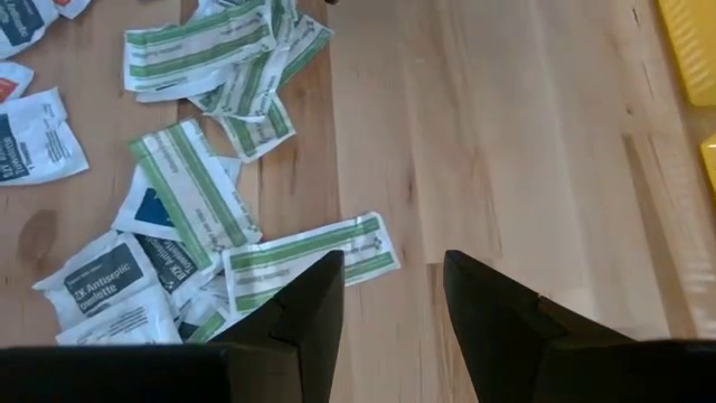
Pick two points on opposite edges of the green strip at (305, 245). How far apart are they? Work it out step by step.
Real size ~ 8.0 cm
Edge pixels: (231, 265), (380, 225)
Size in the image = sqrt((380 - 231)**2 + (265 - 225)**2) = 154 px
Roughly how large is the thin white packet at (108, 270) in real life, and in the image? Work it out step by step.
Real size ~ 4.8 cm
Edge pixels: (51, 303), (143, 252)
Size in the image = sqrt((143 - 51)**2 + (303 - 252)**2) = 105 px
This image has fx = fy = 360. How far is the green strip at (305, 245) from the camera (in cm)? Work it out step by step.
Distance = focal length * real size / size in the image = 360 * 8.0 / 154 = 18.7 cm
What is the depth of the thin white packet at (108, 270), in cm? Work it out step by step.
Distance = focal length * real size / size in the image = 360 * 4.8 / 105 = 16.5 cm
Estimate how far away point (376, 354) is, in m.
0.185
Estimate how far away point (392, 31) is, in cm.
22.7
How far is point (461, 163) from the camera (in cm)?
21.2
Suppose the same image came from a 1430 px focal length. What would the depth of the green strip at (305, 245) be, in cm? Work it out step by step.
Distance = focal length * real size / size in the image = 1430 * 8.0 / 154 = 74.3 cm
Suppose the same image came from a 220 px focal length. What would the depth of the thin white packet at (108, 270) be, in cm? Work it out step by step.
Distance = focal length * real size / size in the image = 220 * 4.8 / 105 = 10.1 cm
